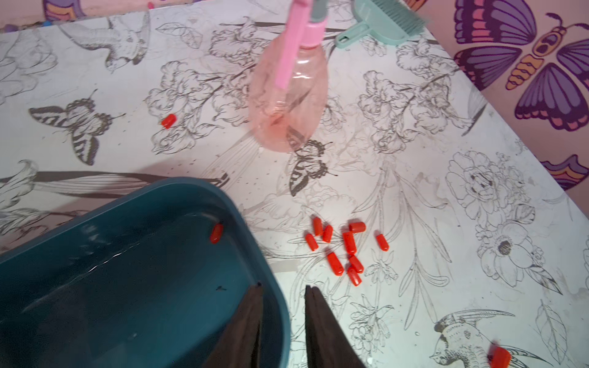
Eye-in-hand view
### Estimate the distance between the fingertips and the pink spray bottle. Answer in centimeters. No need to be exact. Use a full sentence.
The separation between the fingertips and the pink spray bottle measures 15 cm.

